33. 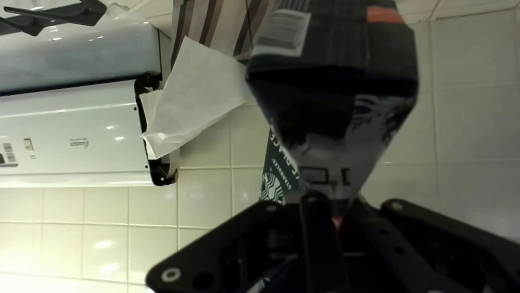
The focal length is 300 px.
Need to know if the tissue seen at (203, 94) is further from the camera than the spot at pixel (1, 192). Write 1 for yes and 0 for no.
0
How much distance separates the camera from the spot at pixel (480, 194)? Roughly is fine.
42cm
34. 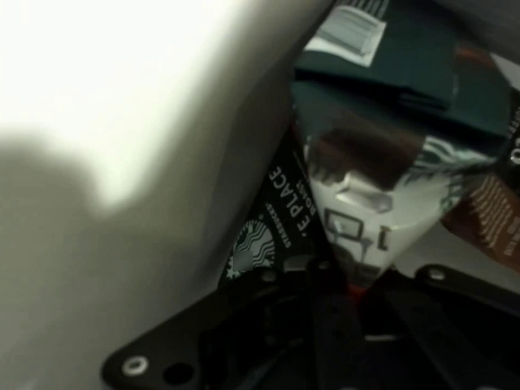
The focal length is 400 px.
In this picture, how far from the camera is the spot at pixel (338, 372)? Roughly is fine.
7cm
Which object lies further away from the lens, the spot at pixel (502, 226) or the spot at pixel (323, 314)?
The spot at pixel (502, 226)
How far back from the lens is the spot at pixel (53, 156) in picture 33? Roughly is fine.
48cm
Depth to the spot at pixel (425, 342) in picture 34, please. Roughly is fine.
9cm
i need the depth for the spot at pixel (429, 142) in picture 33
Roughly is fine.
44cm
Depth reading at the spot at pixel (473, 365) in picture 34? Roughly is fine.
8cm
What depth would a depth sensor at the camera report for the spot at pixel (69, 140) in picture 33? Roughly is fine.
46cm
